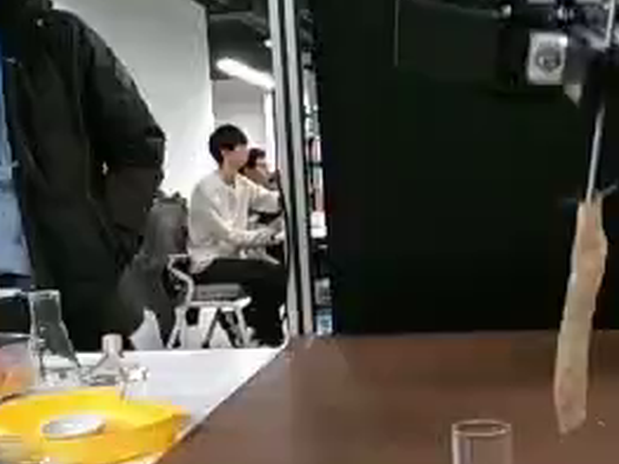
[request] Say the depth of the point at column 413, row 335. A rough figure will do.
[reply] About 144 centimetres.
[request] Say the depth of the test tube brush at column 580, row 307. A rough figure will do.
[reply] About 47 centimetres.
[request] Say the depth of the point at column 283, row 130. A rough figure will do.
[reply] About 146 centimetres.
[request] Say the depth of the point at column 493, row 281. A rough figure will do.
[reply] About 143 centimetres.
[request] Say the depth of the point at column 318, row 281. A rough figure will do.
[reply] About 149 centimetres.
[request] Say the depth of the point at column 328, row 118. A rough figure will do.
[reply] About 147 centimetres.
